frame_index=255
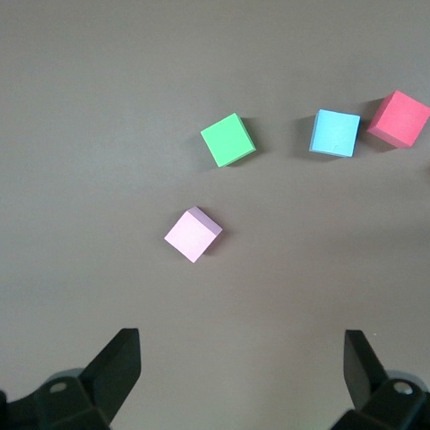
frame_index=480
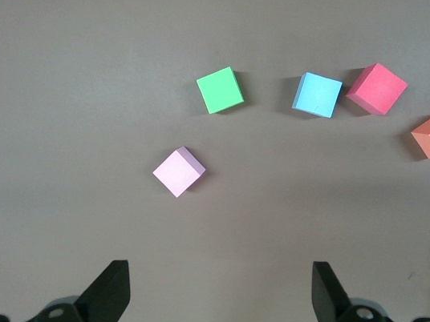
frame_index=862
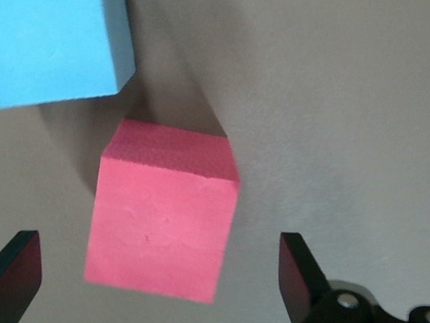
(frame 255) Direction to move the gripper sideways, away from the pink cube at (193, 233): right.
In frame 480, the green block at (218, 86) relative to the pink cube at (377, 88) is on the left.
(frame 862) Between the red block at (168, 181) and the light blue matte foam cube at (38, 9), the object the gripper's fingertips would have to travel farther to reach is the light blue matte foam cube.
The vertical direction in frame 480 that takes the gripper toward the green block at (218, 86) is up.
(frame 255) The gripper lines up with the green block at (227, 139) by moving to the left.
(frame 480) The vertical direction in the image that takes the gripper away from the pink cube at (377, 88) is down.
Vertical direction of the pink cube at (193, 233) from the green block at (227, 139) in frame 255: down
